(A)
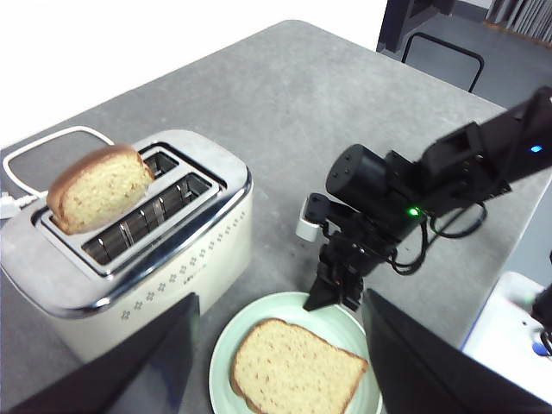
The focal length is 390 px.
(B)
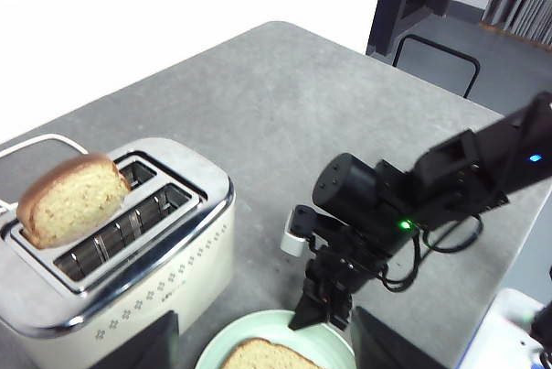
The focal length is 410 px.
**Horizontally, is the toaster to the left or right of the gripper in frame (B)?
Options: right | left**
left

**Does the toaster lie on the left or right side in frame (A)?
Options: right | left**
left

